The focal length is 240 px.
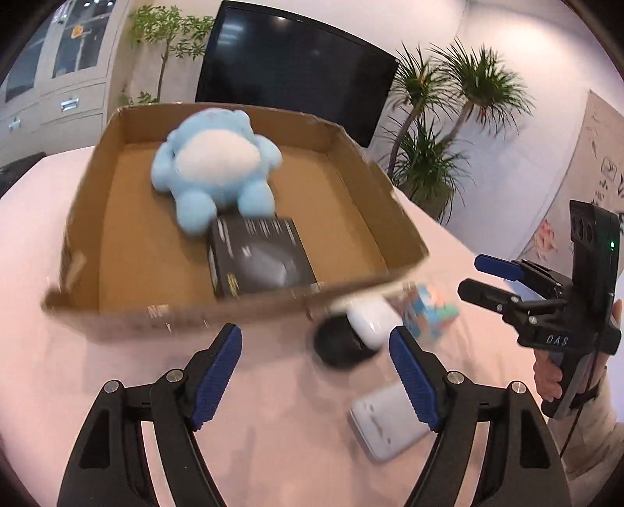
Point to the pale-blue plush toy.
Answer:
(214, 163)

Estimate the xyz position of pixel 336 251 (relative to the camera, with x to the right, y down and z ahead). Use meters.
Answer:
(0.035, -0.016, 0.367)

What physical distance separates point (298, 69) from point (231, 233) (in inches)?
49.09

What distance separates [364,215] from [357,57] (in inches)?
50.78

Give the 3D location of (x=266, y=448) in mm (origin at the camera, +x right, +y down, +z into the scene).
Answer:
(-41, 162, 162)

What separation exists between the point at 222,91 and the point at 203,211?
108.7 cm

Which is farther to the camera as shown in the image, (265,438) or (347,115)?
(347,115)

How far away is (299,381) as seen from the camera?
0.223 metres

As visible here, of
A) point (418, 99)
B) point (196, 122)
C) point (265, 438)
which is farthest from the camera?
point (418, 99)

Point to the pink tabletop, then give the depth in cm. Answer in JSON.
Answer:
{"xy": [273, 409], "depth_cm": 19.3}

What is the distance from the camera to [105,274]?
7.30 inches

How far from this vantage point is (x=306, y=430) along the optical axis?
18.5 cm

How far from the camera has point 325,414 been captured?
0.663ft

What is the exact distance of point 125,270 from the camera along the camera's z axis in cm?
20.1

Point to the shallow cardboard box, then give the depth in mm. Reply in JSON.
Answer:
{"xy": [351, 163], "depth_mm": 459}

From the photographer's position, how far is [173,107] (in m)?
0.274

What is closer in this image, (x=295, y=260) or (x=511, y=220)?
(x=295, y=260)

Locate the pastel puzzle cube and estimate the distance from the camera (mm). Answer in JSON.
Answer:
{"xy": [431, 314], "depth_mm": 256}

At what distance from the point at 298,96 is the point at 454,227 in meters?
1.577

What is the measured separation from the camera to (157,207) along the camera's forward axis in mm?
255

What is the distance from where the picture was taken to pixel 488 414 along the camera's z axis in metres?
0.056

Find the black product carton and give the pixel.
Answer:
(261, 257)
